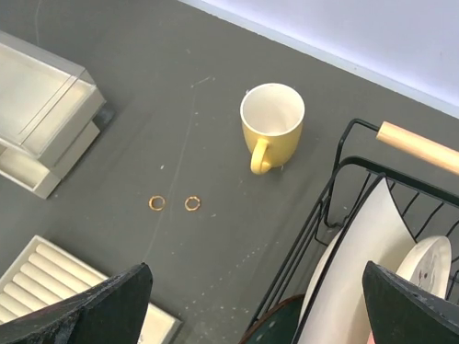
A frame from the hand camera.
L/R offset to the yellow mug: right by 1.4 centimeters
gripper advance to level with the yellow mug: 35.4 centimeters
